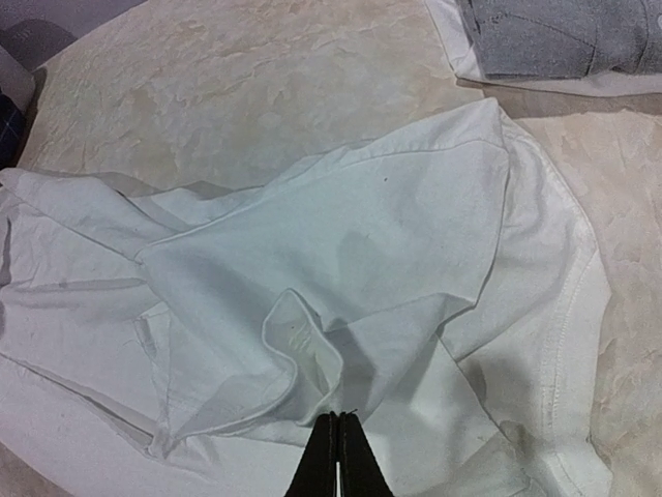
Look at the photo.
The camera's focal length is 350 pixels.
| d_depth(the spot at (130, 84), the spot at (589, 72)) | 14.9 cm. |
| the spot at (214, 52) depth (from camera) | 28.2 cm. |
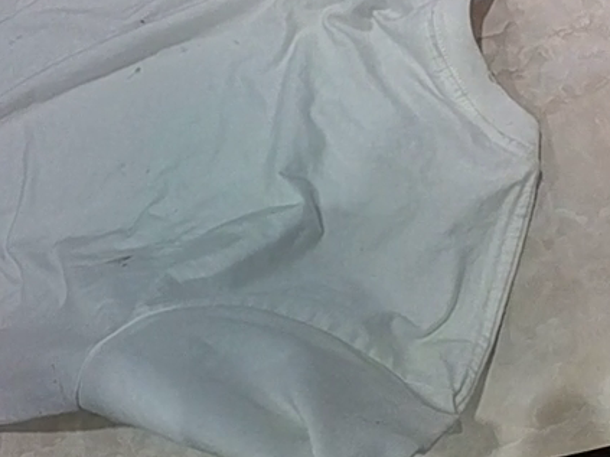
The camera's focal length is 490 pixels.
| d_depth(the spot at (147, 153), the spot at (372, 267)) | 5.5 cm. |
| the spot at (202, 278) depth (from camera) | 28.9 cm. |
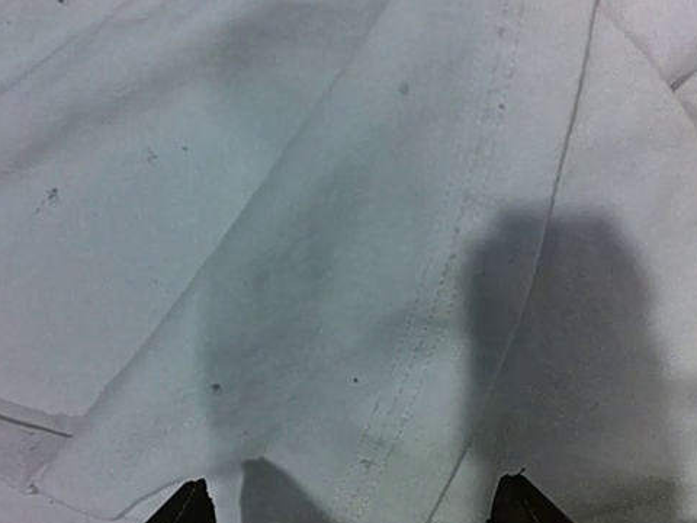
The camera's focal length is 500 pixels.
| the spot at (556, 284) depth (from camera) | 10.2 cm. |
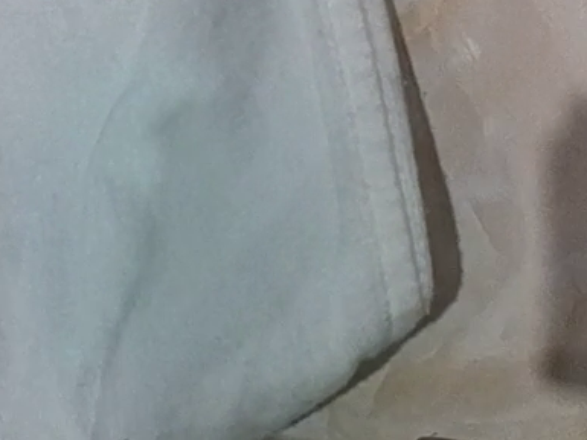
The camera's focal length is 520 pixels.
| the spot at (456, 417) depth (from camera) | 9.8 cm. |
